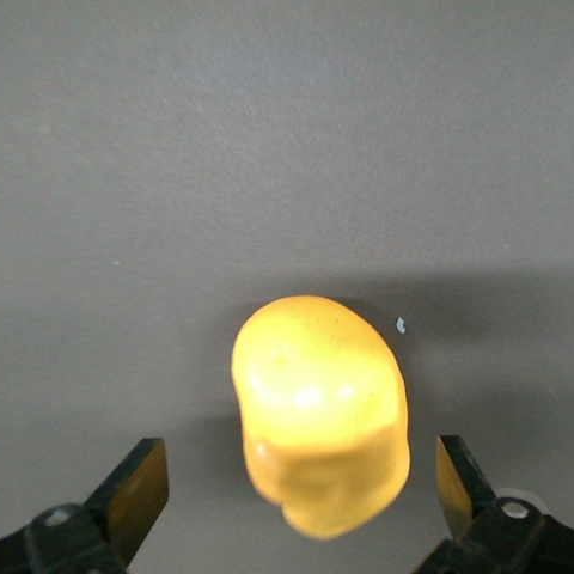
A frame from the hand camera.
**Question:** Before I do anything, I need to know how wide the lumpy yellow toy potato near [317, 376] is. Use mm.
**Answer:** 60 millimeters.

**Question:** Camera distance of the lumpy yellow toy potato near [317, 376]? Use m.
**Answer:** 0.156 meters.

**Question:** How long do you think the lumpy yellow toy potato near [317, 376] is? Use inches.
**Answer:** 3.4 inches.

